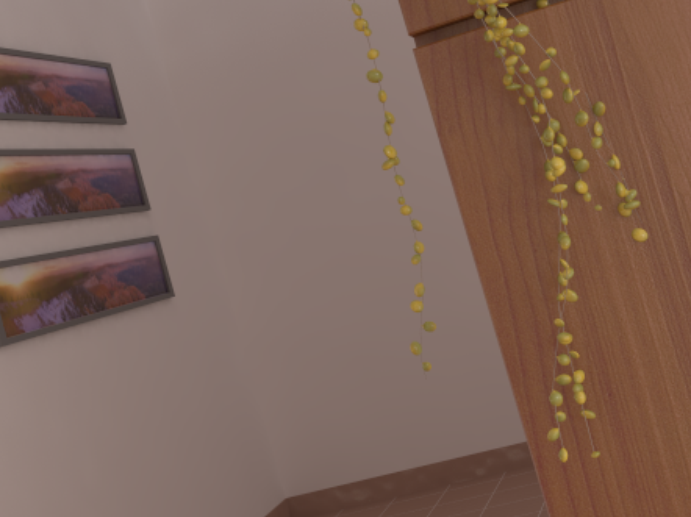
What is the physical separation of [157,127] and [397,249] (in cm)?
113

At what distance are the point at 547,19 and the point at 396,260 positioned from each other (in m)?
4.87

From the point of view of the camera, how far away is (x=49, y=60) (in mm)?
4850

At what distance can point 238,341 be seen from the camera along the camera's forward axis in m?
5.98

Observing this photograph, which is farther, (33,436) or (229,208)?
(229,208)

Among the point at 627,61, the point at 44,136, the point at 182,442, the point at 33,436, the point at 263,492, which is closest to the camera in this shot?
the point at 627,61

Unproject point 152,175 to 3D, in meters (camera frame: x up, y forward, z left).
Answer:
(0.33, 5.53, 0.77)

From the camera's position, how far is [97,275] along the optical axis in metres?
4.78

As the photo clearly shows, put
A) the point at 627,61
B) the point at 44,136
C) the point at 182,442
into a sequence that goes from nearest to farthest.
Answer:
the point at 627,61, the point at 44,136, the point at 182,442

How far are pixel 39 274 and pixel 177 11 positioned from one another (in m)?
1.97

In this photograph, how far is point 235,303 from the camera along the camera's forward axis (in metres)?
6.01

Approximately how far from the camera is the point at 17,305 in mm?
4191

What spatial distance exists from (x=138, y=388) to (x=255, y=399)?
117 centimetres

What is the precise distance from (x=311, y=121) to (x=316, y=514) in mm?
1677

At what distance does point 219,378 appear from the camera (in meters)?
5.65

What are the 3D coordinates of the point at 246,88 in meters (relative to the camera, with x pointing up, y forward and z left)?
(0.73, 5.92, 0.43)

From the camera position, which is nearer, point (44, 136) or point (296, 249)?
point (44, 136)

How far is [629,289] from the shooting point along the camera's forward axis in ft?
3.14

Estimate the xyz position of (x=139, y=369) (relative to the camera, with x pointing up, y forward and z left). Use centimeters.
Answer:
(-39, 493, 73)

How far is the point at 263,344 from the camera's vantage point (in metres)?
5.99

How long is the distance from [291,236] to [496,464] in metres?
1.27

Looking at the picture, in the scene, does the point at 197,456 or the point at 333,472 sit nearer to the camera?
the point at 197,456

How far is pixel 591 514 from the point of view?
975mm
